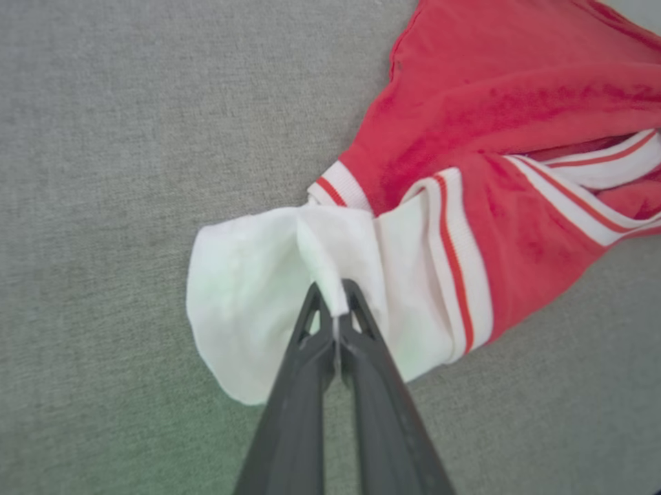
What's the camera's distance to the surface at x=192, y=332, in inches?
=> About 4.6 in.
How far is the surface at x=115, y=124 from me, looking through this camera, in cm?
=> About 13.5 cm.
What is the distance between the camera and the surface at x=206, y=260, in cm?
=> About 11.1 cm.
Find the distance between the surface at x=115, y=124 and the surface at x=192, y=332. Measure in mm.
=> About 91 mm.
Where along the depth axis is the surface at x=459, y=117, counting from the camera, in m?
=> About 0.152 m.
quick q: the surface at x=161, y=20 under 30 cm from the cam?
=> Yes.
